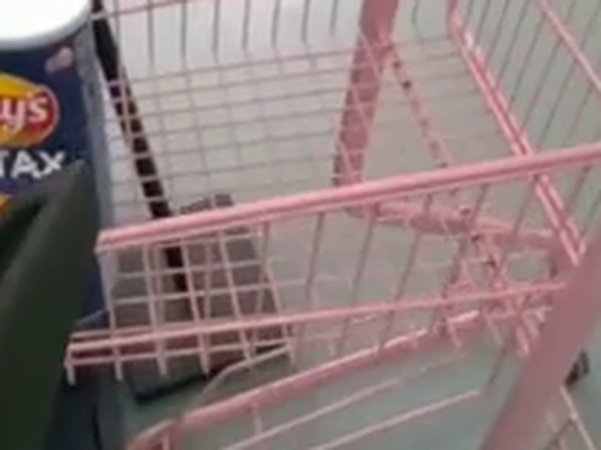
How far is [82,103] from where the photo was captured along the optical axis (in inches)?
18.88

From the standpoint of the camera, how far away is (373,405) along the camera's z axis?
1209 mm

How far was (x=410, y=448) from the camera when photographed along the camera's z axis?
1.165 m

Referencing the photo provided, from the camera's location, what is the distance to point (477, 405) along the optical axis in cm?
119.1

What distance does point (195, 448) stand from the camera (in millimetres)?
1159

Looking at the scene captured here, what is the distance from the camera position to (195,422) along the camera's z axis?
117.1cm
